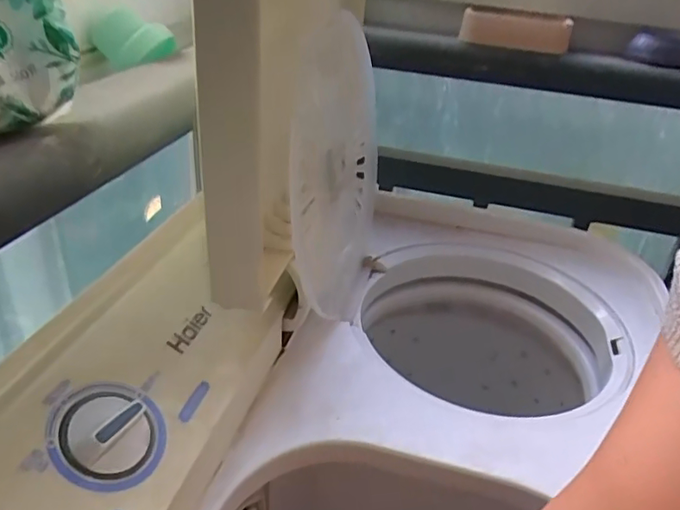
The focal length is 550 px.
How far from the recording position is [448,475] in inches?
14.77

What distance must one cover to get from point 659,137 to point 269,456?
2.313 feet

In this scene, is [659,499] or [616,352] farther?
[616,352]

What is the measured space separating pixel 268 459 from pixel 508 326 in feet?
1.207

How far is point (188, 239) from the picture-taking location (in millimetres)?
430

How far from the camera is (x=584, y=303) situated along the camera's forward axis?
57.4cm

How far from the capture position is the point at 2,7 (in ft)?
0.914

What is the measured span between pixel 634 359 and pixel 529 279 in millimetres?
146

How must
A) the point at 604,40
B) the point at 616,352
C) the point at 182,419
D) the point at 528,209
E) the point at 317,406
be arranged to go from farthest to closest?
the point at 528,209 > the point at 604,40 > the point at 616,352 > the point at 317,406 > the point at 182,419

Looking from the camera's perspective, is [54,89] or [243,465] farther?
[243,465]

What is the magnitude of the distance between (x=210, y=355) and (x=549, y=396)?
0.431m

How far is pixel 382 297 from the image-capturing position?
0.604m

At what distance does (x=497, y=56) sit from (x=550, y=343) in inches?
12.82

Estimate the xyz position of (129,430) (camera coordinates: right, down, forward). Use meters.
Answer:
(-0.113, 0.094, 0.298)

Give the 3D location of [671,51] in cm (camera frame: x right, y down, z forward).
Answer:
(36.2, -22.2, 59.5)

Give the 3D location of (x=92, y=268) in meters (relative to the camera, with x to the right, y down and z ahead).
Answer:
(-0.375, 0.021, 0.840)

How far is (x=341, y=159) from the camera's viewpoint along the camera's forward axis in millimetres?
493

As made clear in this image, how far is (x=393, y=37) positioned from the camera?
25.07 inches

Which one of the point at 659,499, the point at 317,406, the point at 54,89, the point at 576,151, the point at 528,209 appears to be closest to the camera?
the point at 659,499

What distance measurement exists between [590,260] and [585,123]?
0.892 feet

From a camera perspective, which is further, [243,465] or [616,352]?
[616,352]

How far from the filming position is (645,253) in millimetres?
832

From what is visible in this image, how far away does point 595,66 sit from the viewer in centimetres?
59.3
